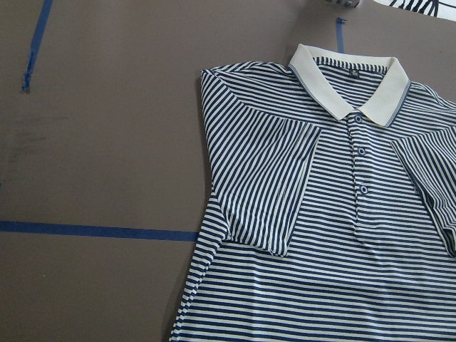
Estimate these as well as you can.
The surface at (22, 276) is 0 cm above the table.
